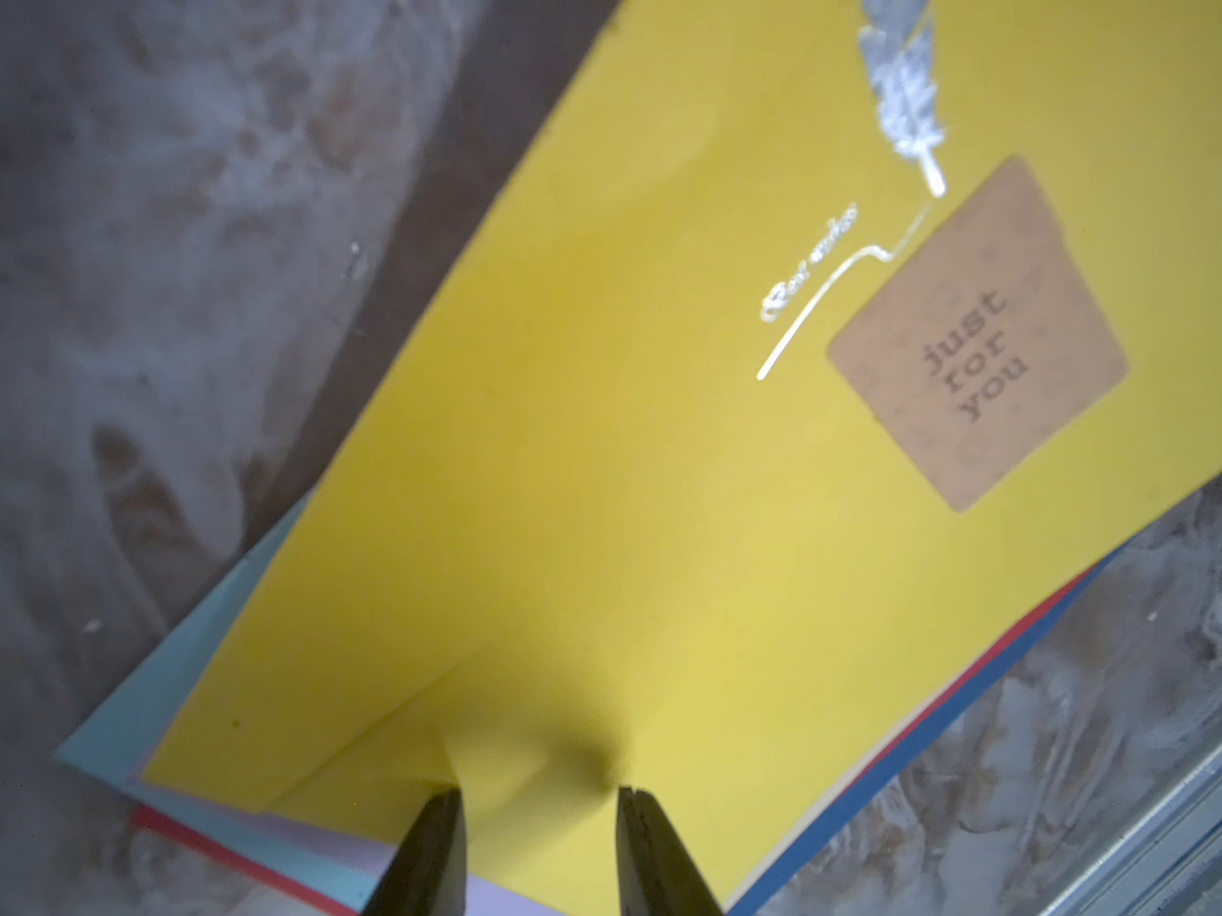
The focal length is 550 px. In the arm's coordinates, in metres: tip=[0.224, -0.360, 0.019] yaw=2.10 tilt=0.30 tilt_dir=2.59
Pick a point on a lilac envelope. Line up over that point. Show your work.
Lilac envelope: at (531, 912)
Going straight down, the gripper lands at: (541, 818)
Gap right in the picture ≈ -0.001 m
Gap up in the picture ≈ -0.022 m
Picture right, in the arm's axes = (cos(yaw), sin(yaw)) = (cos(2.10), sin(2.10)) = (-0.505, 0.863)
Picture up, in the arm's axes = (-sin(yaw), cos(yaw)) = (-0.863, -0.505)
Move = gap right × picture right + gap up × picture up = -0.001 × (-0.505, 0.863) + (-0.022) × (-0.863, -0.505) = (0.019, 0.010) m
Goal = tip + move = (0.224, -0.360) + (0.019, 0.010) = (0.243, -0.350) m
Distance to move = √(0.019² + 0.010²) = 0.021 m
Lined up already (within 0.02 m)? 0.021 ≥ 0.02, so no
